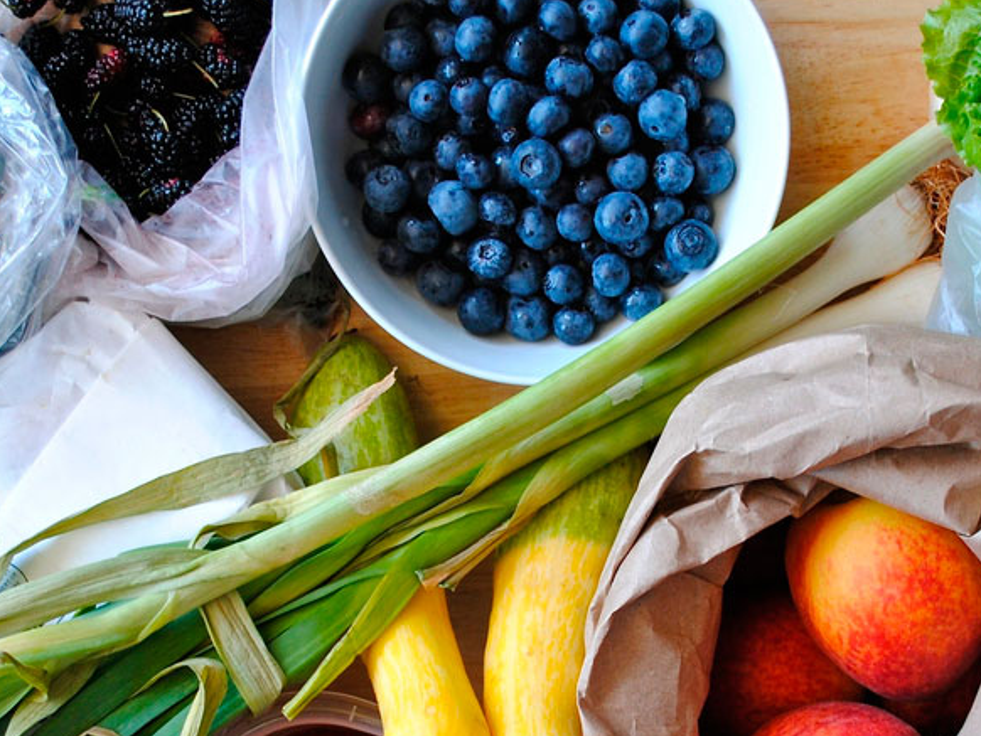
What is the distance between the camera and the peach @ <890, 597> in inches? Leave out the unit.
18.8
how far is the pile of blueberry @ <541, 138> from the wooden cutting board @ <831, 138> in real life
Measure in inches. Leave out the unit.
4.3
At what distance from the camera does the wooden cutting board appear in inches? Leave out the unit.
22.3
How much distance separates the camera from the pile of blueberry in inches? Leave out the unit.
20.9
